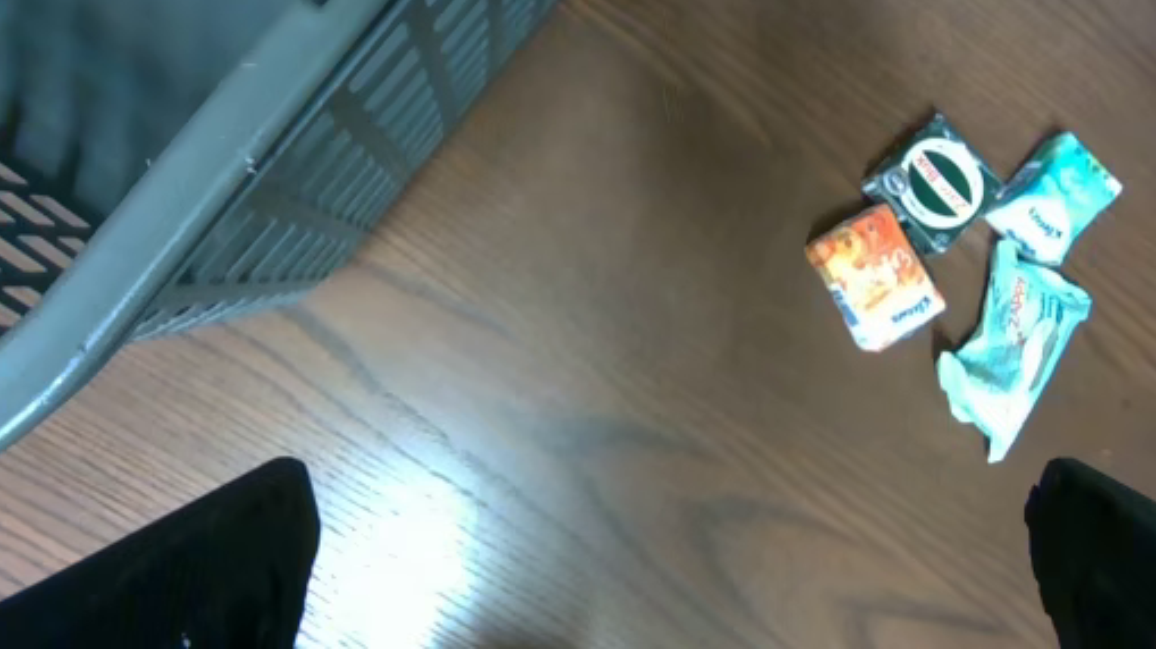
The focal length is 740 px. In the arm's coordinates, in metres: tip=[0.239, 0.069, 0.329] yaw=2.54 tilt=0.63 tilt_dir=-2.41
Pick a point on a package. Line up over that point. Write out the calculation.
Package: at (866, 262)
Where the gripper would land: (562, 384)
Error right in the picture ≈ 0.172 m
Error up in the picture ≈ 0.073 m
Picture right, in the arm's axes = (cos(yaw), sin(yaw)) = (cos(2.54), sin(2.54)) = (-0.824, 0.566)
Picture up, in the arm's axes = (-sin(yaw), cos(yaw)) = (-0.566, -0.824)
Move = error right * picture right + error up * picture up = 0.172 * (-0.824, 0.566) + 0.073 * (-0.566, -0.824) = (-0.183, 0.037) m
Target = tip + move = (0.239, 0.069) + (-0.183, 0.037) = (0.056, 0.106) m
Distance to move = sqrt((-0.183)^2 + 0.037^2) = 0.187 m
Lined up already (within 0.02 m)? 0.187 >= 0.02, so no
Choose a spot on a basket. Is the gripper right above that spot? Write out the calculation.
Basket: at (139, 221)
Where the gripper would land: (562, 384)
Error right in the picture ≈ -0.095 m
Error up in the picture ≈ 0.044 m
Picture right, in the arm's axes = (cos(yaw), sin(yaw)) = (cos(2.54), sin(2.54)) = (-0.824, 0.566)
Picture up, in the arm's axes = (-sin(yaw), cos(yaw)) = (-0.566, -0.824)
Move = error right * picture right + error up * picture up = -0.095 * (-0.824, 0.566) + 0.044 * (-0.566, -0.824) = (0.053, -0.090) m
Target = tip + move = (0.239, 0.069) + (0.053, -0.090) = (0.292, -0.021) m
Distance to move = sqrt(0.053^2 + (-0.090)^2) = 0.104 m
Lined up (within 0.02 m)? 0.104 >= 0.02, so no
